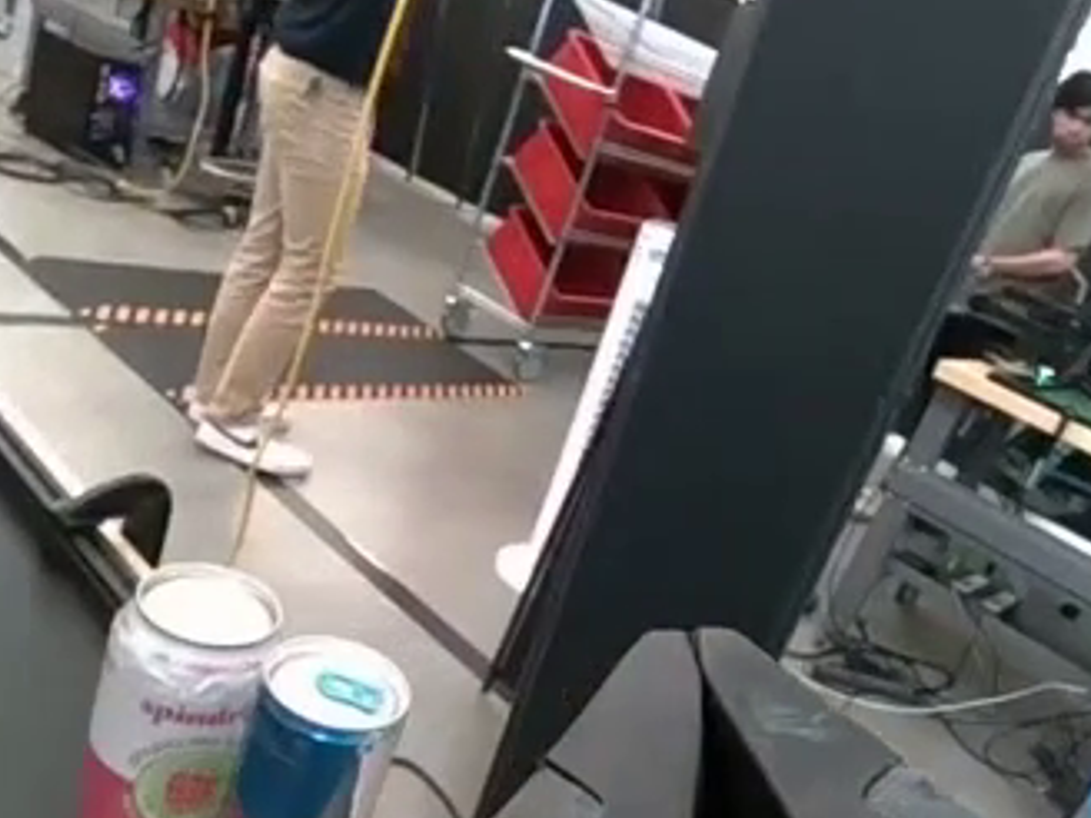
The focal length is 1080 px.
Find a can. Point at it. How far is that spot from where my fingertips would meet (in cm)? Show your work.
Where the fingertips would meet: pixel (681, 681), depth ≈ 10.9 cm
Can: pixel (337, 699), depth ≈ 37.8 cm
Ahead = object depth - fingertip depth = 37.8 - 10.9 = 26.9 cm
Right of the fingertips ≈ -9.4 cm
Down from the fingertips ≈ 5.2 cm
Straight-line distance = sqrt(ahead^2 + right^2 + down^2) = sqrt(26.9^2 + (-9.4)^2 + 5.2^2) = 29.0 cm
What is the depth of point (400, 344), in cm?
429.0
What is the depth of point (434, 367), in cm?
417.5
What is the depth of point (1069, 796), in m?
2.652
